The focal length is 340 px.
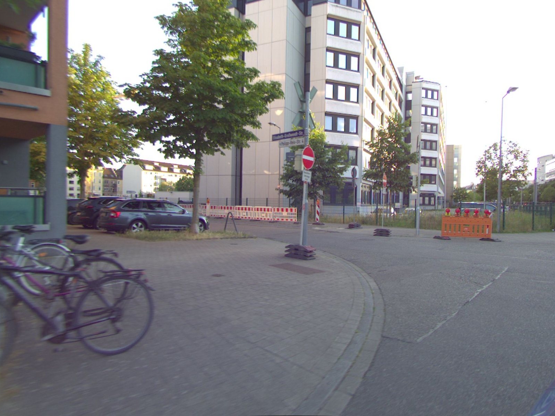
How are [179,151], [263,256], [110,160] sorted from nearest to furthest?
[263,256] → [179,151] → [110,160]

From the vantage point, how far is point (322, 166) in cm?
2890

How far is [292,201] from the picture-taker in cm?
2949

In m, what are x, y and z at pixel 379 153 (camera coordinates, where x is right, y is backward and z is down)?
(6.92, -23.02, -3.60)

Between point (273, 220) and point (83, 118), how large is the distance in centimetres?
1317

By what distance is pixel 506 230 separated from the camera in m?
18.2

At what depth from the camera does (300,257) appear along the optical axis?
9131 millimetres

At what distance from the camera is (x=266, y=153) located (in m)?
34.1

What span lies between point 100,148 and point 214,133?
13.5 metres

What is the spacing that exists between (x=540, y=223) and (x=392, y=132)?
33.8 ft

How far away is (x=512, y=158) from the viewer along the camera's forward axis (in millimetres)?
22248

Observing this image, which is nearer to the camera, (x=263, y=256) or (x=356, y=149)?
(x=263, y=256)

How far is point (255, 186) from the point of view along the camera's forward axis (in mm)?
34763

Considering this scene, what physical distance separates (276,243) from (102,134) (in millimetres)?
14527

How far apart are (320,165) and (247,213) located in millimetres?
7112

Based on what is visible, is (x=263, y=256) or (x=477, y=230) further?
(x=477, y=230)

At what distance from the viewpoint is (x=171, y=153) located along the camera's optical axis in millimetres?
14083

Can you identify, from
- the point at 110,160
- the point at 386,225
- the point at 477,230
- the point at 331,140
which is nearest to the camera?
the point at 477,230

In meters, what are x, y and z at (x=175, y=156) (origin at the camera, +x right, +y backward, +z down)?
(-4.22, -14.41, -2.04)

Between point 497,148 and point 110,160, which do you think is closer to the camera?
point 497,148

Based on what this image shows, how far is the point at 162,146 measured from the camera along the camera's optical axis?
13.8 meters

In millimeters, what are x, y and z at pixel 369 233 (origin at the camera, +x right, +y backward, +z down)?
(4550, -16744, 1218)

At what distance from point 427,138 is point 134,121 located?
2476 inches
